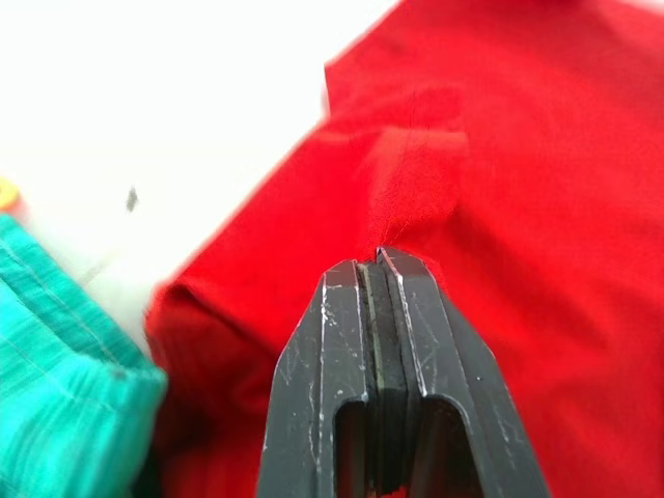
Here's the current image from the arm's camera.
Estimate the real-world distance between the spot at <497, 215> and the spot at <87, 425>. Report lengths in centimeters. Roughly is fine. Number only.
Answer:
13
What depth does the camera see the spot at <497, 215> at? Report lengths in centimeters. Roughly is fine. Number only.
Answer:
14
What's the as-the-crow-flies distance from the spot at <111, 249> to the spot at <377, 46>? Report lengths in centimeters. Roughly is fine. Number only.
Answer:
16
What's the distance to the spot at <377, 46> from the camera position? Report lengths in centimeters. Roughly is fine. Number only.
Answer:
21
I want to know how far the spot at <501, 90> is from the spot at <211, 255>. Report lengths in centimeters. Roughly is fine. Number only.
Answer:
15
